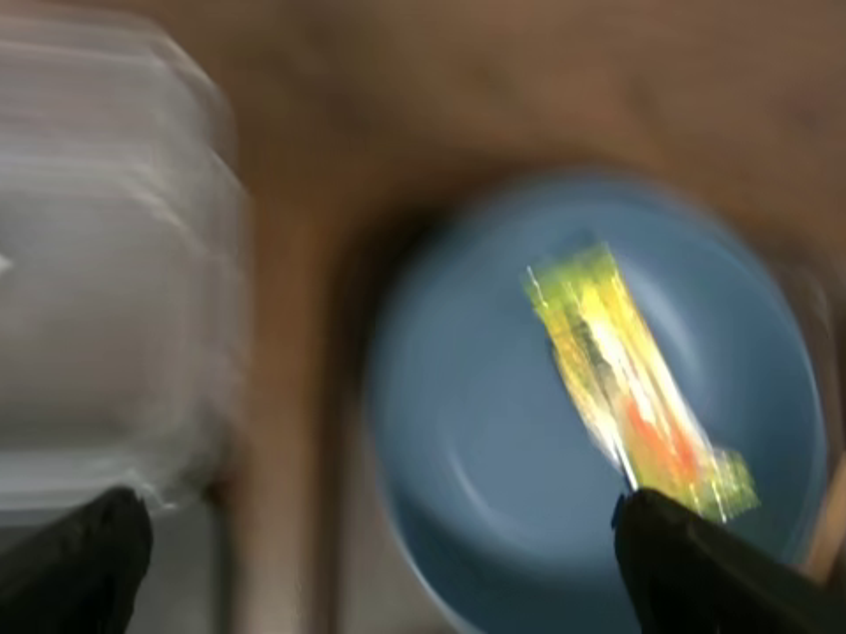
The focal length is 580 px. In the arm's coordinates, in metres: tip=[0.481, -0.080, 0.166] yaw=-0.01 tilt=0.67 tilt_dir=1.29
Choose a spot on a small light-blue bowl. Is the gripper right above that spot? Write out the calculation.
Small light-blue bowl: at (503, 485)
Spot straight below the gripper: (300, 460)
Gap right in the image ≈ 0.094 m
Gap up in the image ≈ -0.011 m
Image right, in the arm's axes = (cos(yaw), sin(yaw)) = (cos(-0.01), sin(-0.01)) = (1.000, -0.010)
Image up, in the arm's axes = (-sin(yaw), cos(yaw)) = (0.010, 1.000)
Move = gap right · image right + gap up · image up = 0.094 · (1.000, -0.010) + (-0.011) · (0.010, 1.000) = (0.094, -0.012) m
Target = tip + move = (0.481, -0.080) + (0.094, -0.012) = (0.575, -0.092) m
Length of the move = √(0.094² + (-0.012)²) = 0.095 m
Lined up (within 0.02 m)? 0.095 ≥ 0.02, so no
